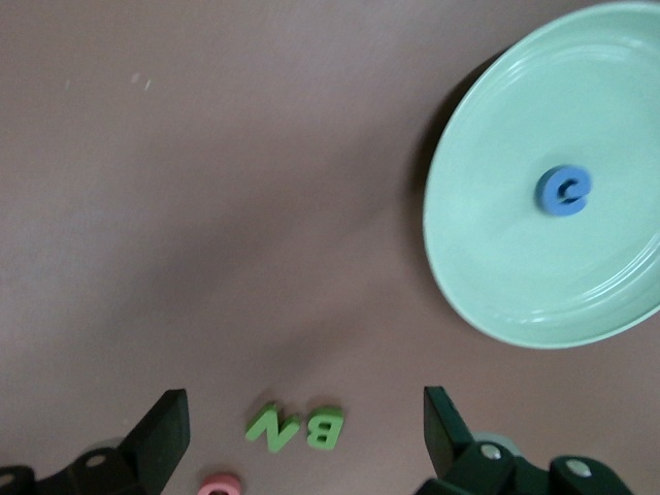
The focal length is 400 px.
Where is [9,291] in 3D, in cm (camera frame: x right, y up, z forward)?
(-19.8, -2.6, 24.2)

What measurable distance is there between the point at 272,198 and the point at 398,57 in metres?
0.11

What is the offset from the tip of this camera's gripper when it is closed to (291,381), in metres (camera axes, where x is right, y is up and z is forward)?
(-0.018, -0.034, 0.120)

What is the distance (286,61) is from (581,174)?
0.18 metres

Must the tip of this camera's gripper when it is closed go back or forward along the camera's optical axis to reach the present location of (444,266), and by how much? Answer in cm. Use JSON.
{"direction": "forward", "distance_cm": 7.5}

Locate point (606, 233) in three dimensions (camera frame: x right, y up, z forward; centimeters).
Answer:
(17.9, 1.0, 25.7)

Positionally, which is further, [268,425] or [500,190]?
[268,425]

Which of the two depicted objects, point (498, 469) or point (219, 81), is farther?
point (219, 81)

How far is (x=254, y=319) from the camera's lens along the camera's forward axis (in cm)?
26.4

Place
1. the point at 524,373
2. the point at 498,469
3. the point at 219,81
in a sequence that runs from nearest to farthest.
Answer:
the point at 498,469, the point at 219,81, the point at 524,373

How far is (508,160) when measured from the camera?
23.6 centimetres

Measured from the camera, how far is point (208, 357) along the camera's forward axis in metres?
0.27

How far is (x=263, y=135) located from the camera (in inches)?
8.87

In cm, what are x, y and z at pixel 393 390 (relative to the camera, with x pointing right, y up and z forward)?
(4.5, -10.4, 29.4)

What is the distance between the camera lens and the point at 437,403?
0.13 metres

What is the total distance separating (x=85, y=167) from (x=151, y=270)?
0.07 meters

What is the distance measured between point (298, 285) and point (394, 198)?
3.22 inches

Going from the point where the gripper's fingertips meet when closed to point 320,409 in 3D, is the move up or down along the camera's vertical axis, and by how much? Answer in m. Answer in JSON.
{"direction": "down", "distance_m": 0.059}

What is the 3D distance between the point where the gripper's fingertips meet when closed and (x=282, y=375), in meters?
0.12

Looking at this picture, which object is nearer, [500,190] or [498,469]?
[498,469]

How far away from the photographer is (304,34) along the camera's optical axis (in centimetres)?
21.0

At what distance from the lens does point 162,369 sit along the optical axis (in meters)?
0.27

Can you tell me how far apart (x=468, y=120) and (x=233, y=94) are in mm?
131

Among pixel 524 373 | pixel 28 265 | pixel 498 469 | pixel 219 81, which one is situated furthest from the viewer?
pixel 524 373

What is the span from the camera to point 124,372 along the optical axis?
0.27m

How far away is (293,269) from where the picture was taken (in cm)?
25.4

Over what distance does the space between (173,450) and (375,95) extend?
19.5cm
